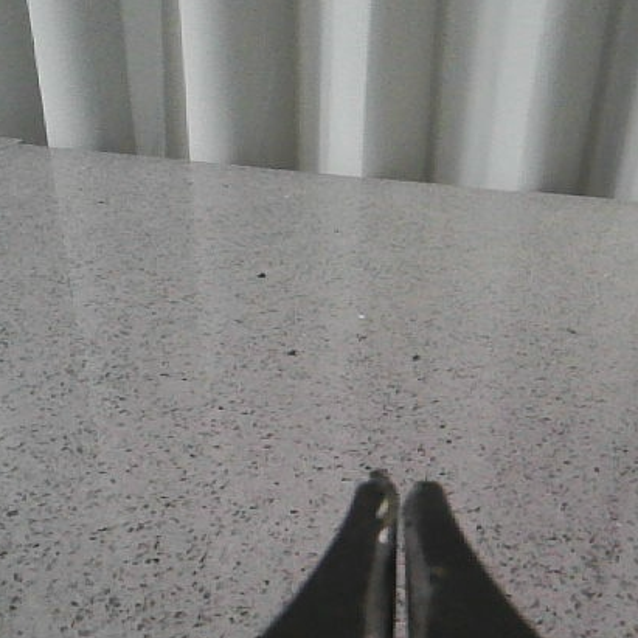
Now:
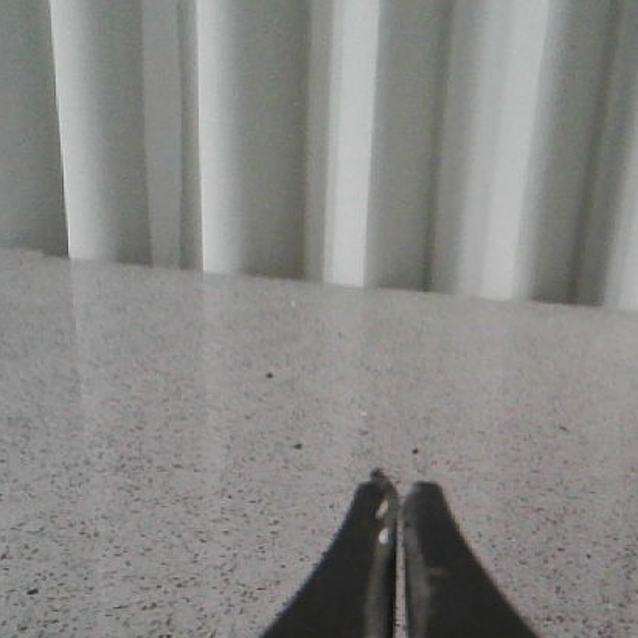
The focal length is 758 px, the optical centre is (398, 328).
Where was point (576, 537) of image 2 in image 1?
[584, 449]
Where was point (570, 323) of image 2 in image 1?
[580, 216]
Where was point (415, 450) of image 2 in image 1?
[415, 357]
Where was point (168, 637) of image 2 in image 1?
[156, 561]
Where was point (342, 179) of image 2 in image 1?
[336, 57]
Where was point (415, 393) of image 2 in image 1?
[415, 294]
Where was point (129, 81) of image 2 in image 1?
out of view
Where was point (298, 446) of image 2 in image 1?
[293, 352]
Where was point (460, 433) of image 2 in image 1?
[463, 338]
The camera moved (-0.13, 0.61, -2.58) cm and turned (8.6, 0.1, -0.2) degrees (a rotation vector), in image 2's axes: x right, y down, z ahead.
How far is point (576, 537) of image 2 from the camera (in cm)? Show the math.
Match in image 1: (584, 449)
Lens distortion: small
With the camera's turn undone = (584, 449) rotated by (-8.6, -0.1, 0.2) degrees = (589, 570)
Disparity in y = 570 - 537 = 33 px
Pixels from centre = 570 - 328 = 242 px
Depth = (focal length · move down - pixels from centre · move ahead) / disparity = (758 · 0.61 - 242 · (-2.58)) / 33 = (462.38 - (-624.36)) / 33 = 1086.74 / 33 = 32.9 cm
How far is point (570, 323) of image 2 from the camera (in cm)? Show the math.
Match in image 1: (580, 216)
Lens distortion: small
With the camera's turn undone = (580, 216) rotated by (-8.6, -0.1, 0.2) degrees = (577, 331)
Disparity in y = 331 - 323 = 8 px, too small to triangulate
Estimated depth ≈ 60.3 cm
